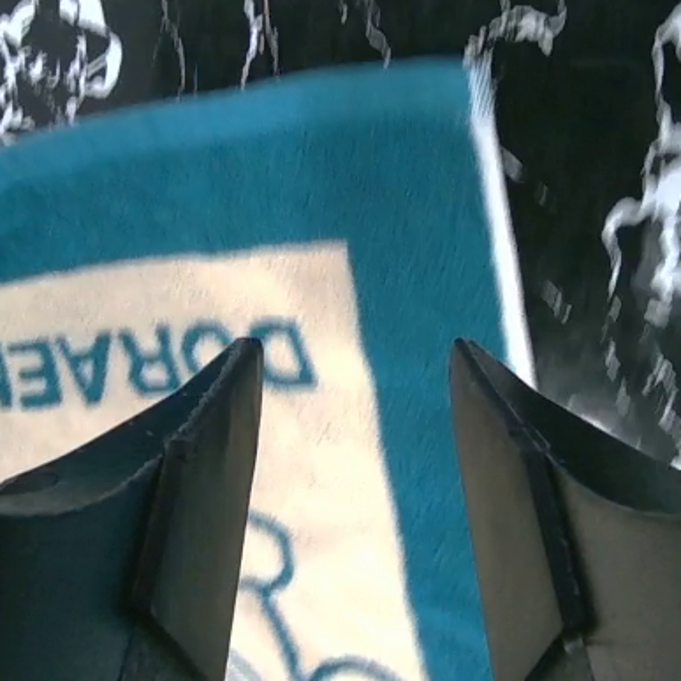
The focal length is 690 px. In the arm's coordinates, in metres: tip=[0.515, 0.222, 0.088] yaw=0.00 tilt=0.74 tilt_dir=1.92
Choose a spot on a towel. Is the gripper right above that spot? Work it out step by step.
Towel: pixel (317, 213)
Where the gripper would land: (425, 288)
Gap right in the image ≈ -0.034 m
Gap up in the image ≈ 0.023 m
Image right, in the arm's axes = (cos(yaw), sin(yaw)) = (cos(0.00), sin(0.00)) = (1.000, 0.000)
Image up, in the arm's axes = (-sin(yaw), cos(yaw)) = (0.000, 1.000)
Move = gap right * image right + gap up * image up = -0.034 * (1.000, 0.000) + 0.023 * (0.000, 1.000) = (-0.034, 0.023) m
New position = tip + move = (0.515, 0.222) + (-0.034, 0.023) = (0.481, 0.245) m
Length of the move = sqrt((-0.034)^2 + 0.023^2) = 0.041 m
Lined up (within 0.02 m)? 0.041 >= 0.02, so no
